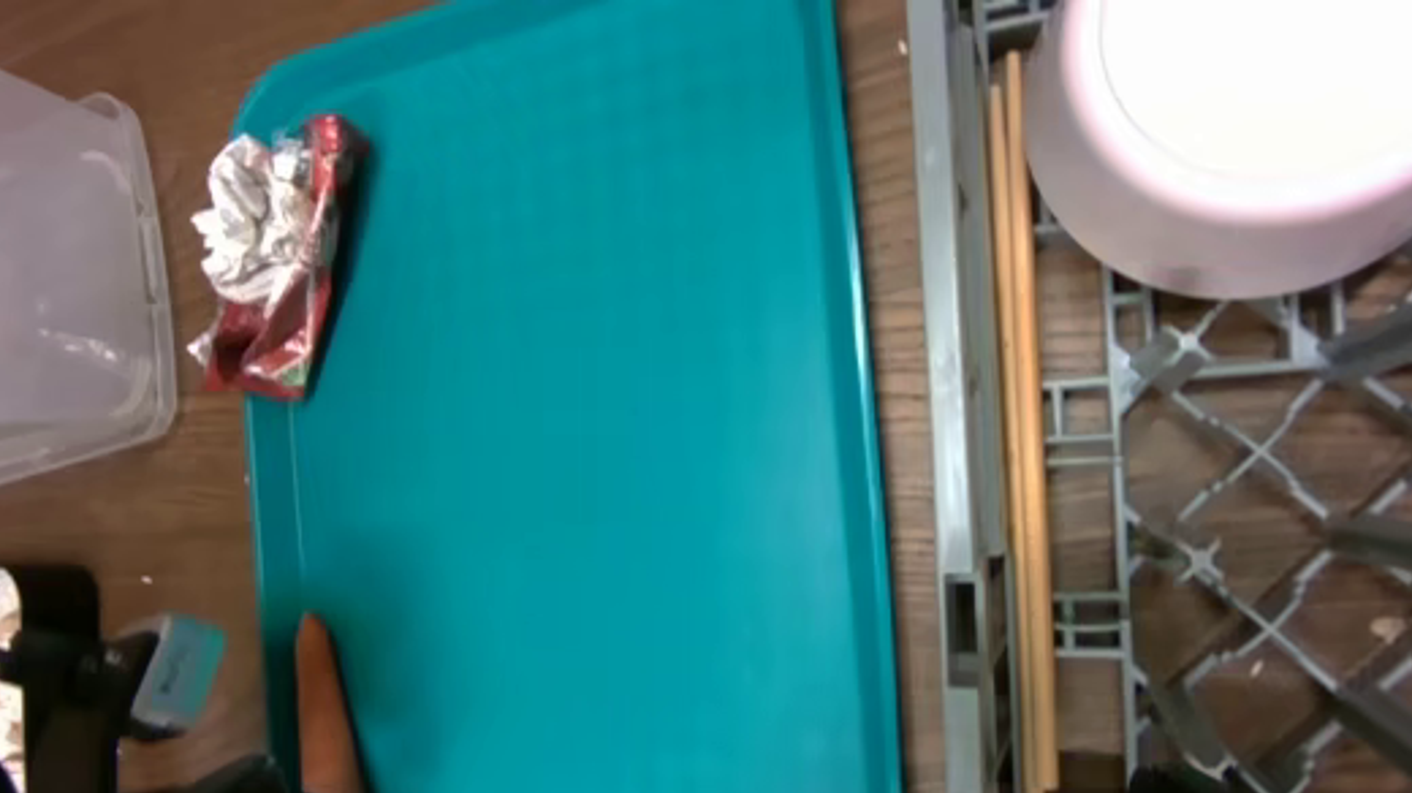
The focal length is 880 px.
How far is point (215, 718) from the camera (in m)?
0.46
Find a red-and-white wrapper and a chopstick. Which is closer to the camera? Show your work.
Red-and-white wrapper: at (278, 186), depth ≈ 39.3 cm
Chopstick: at (1008, 175), depth ≈ 28.6 cm
Comparison: 28.6 < 39.3
Closer: chopstick
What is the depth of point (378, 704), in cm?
41.6
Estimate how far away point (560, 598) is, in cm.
38.0
